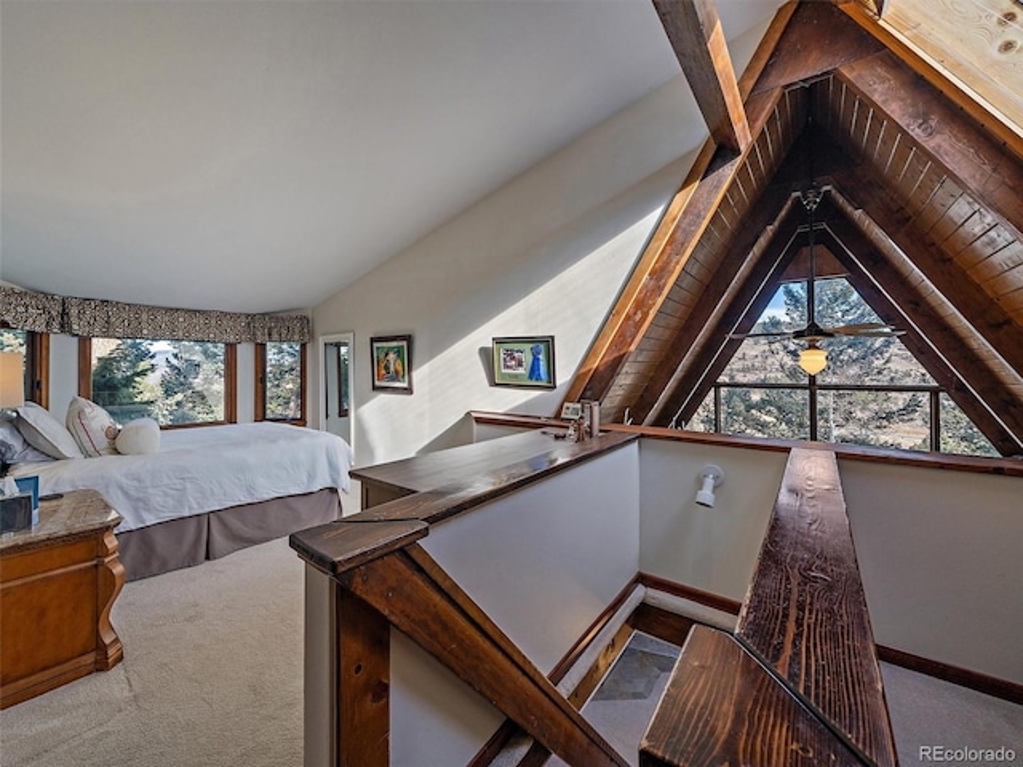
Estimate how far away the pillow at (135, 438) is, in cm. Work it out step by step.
Edges: (115, 437), (161, 437)
True size ≈ 29.8 cm
Size in pixels = 161 − 115 = 46 px
Focal length ≈ 430 px
Distance = focal length × true size ÷ size in pixels = 430 × 29.8 ÷ 46 = 278.6 cm
